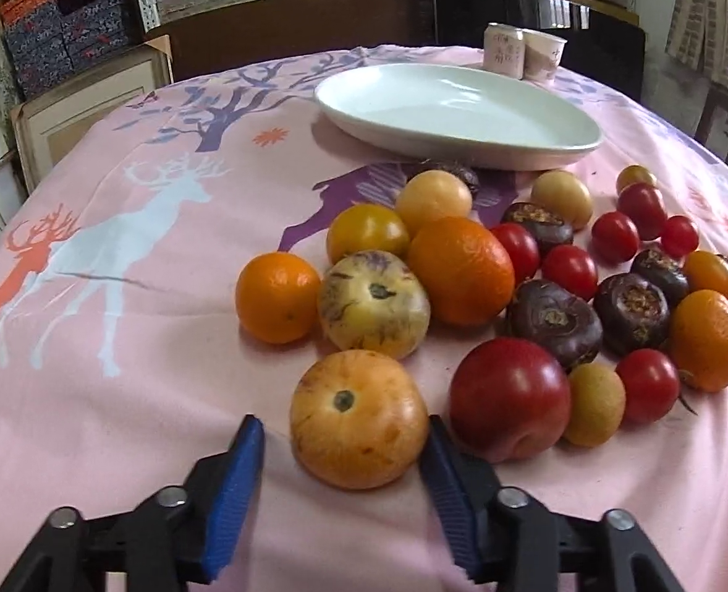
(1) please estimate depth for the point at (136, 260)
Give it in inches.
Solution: approximately 7.7 inches
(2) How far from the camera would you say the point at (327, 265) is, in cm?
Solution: approximately 18.8 centimetres
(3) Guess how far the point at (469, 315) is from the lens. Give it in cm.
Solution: approximately 14.3 centimetres
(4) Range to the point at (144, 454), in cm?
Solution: approximately 11.4 centimetres
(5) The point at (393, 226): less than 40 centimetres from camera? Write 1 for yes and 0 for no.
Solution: 1
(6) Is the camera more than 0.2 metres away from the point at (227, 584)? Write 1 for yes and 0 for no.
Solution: 0
